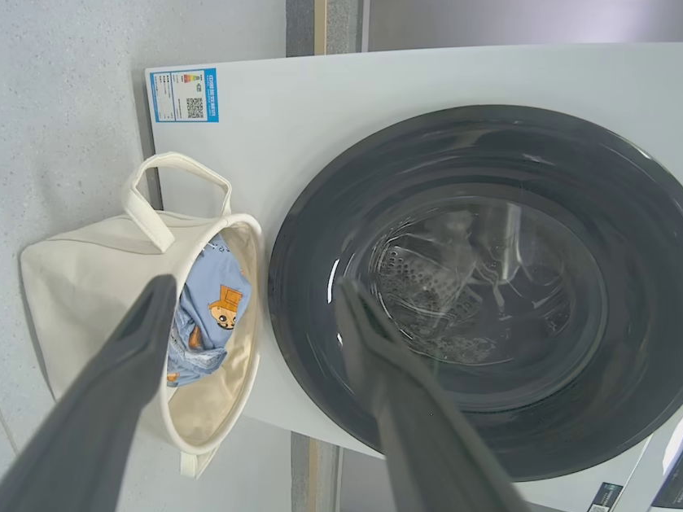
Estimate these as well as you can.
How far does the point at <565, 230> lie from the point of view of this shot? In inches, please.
19.3
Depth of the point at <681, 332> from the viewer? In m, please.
0.463
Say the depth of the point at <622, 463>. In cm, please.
58.4
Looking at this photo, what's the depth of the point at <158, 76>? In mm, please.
495
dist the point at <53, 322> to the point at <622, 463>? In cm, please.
72.7
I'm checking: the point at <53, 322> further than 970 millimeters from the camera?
Nope.
